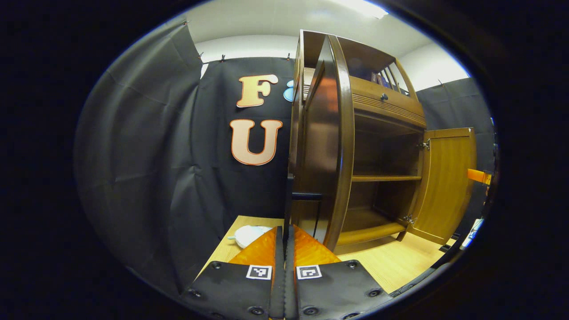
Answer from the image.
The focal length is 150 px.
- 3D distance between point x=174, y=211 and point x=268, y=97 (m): 0.971
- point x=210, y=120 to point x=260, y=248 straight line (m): 0.957
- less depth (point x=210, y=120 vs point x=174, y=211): point x=174, y=211
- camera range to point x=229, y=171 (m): 0.875
